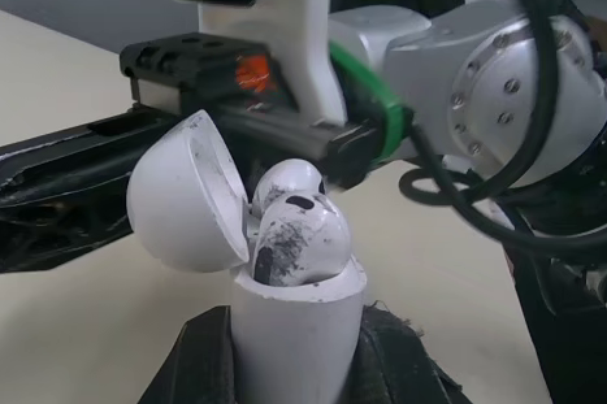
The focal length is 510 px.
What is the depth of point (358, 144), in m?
0.138
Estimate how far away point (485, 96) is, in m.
0.188
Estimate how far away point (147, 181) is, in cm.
8.1
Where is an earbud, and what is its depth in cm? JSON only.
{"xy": [303, 246], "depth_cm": 7.2}
